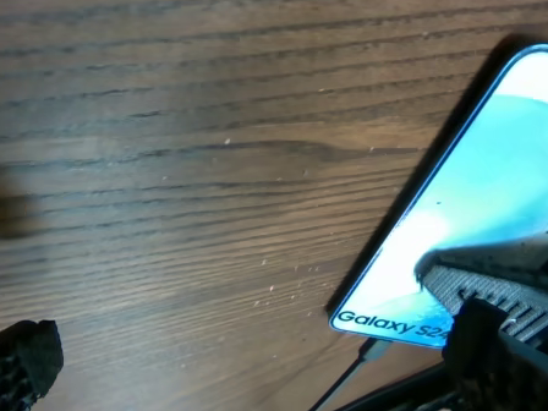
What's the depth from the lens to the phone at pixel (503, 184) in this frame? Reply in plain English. That's 0.160 metres.
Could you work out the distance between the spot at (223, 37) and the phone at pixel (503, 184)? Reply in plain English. That's roughly 0.127 metres.
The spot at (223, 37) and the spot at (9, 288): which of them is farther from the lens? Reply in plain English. the spot at (9, 288)
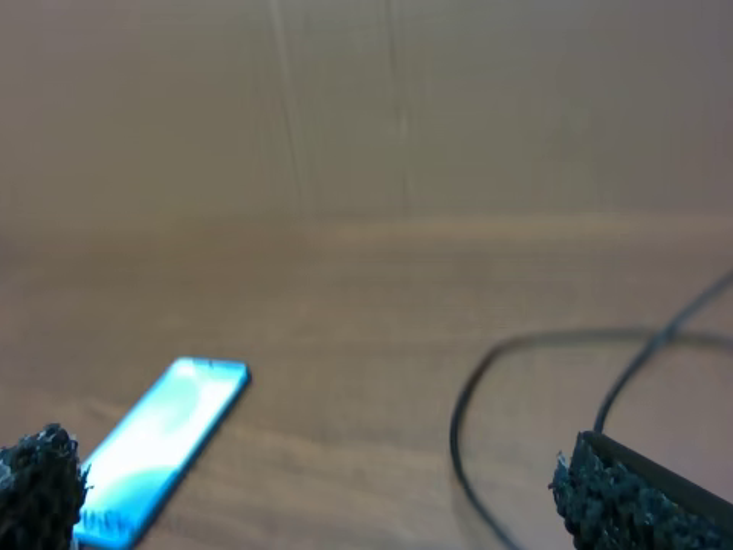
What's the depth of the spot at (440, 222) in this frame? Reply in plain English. That's 0.612 metres.
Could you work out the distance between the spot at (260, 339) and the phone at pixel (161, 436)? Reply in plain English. That's roughly 0.127 metres.
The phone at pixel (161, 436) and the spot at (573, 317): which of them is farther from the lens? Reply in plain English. the spot at (573, 317)
